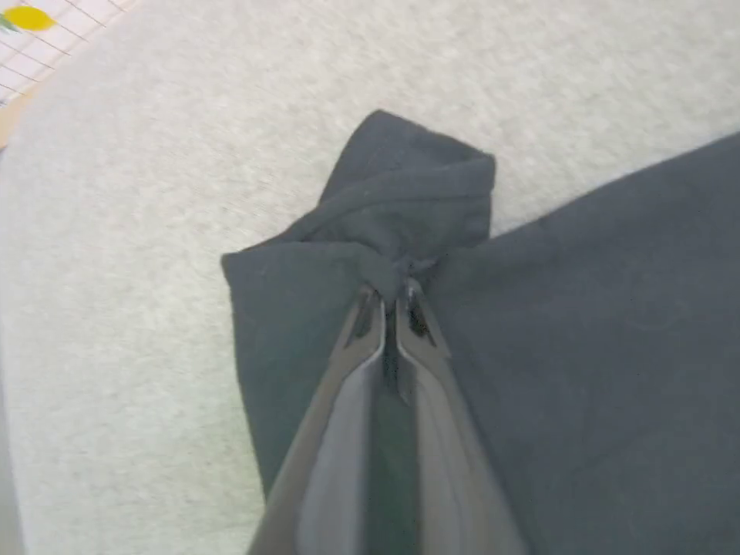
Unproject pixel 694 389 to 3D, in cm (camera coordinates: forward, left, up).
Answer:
(9.0, -8.0, -2.8)

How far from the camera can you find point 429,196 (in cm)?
11.5

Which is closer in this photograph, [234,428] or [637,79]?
[637,79]

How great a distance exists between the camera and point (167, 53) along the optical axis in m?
0.183

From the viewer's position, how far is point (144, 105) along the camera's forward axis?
18.3 centimetres

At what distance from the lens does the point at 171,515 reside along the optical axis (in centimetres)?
15.4

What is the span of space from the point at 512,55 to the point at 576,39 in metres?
0.019

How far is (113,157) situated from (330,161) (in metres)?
0.129

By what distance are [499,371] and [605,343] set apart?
0.093 feet

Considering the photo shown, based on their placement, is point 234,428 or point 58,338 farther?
point 58,338

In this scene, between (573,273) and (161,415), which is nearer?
(573,273)

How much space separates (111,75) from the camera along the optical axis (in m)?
0.200

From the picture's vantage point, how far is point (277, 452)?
0.437ft

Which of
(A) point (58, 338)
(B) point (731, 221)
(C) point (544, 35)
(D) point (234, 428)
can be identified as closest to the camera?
(B) point (731, 221)

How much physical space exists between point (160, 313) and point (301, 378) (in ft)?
0.250

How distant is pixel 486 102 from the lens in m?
0.117

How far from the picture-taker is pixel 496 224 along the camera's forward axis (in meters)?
0.113

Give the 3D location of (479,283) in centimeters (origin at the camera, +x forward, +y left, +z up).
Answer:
(11.1, -3.2, -0.2)

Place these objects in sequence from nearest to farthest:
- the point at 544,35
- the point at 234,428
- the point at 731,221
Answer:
the point at 731,221 < the point at 544,35 < the point at 234,428

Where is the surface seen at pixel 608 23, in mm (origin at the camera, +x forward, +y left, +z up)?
(106, -72, 76)

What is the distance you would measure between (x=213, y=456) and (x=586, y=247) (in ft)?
0.491

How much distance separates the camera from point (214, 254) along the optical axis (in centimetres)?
15.4

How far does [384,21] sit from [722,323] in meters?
0.142
